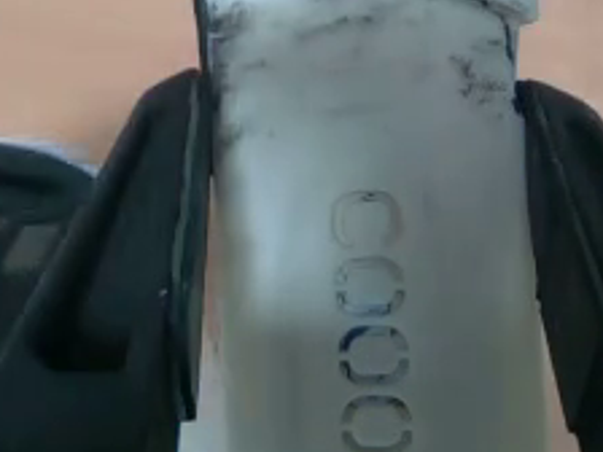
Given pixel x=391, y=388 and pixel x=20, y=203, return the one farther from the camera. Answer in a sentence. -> For pixel x=391, y=388 versus pixel x=20, y=203, the deeper object is pixel x=20, y=203.
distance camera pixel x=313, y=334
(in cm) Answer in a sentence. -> The camera is separated from pixel x=313, y=334 by 12.1 cm.
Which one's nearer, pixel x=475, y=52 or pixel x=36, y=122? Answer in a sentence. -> Between pixel x=475, y=52 and pixel x=36, y=122, the one more in the foreground is pixel x=475, y=52.
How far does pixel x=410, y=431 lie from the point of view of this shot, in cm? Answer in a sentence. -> The camera is separated from pixel x=410, y=431 by 12.1 cm.
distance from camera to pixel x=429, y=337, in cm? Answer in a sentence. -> The image puts pixel x=429, y=337 at a depth of 12.2 cm.
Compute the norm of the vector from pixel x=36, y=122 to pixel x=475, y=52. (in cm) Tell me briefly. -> Straight-line distance, pixel x=36, y=122 to pixel x=475, y=52: 44.3 cm.
